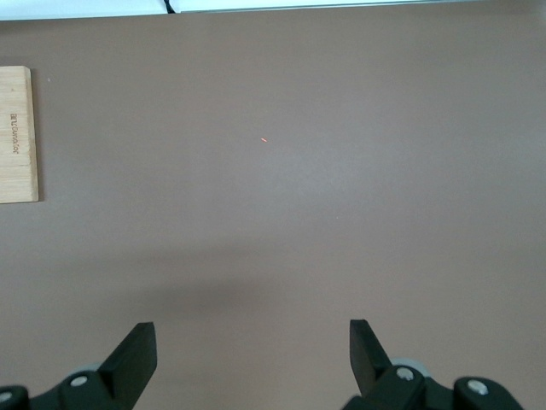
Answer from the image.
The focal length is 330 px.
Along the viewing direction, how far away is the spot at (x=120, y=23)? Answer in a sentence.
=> The distance from the camera to the spot at (x=120, y=23) is 59.6 centimeters.
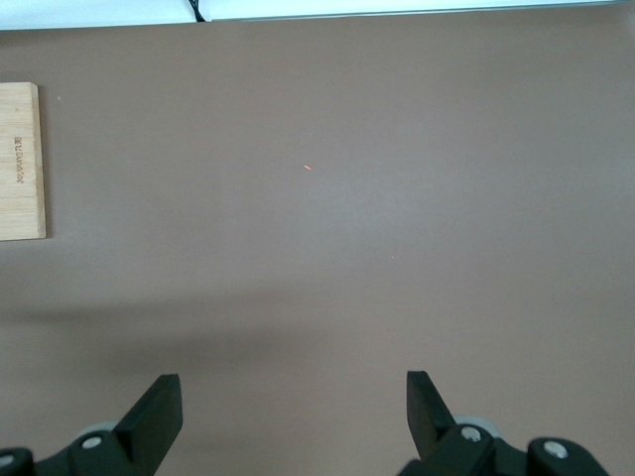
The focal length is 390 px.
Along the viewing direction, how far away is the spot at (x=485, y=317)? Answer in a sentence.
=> The distance from the camera to the spot at (x=485, y=317) is 61.2 centimeters.
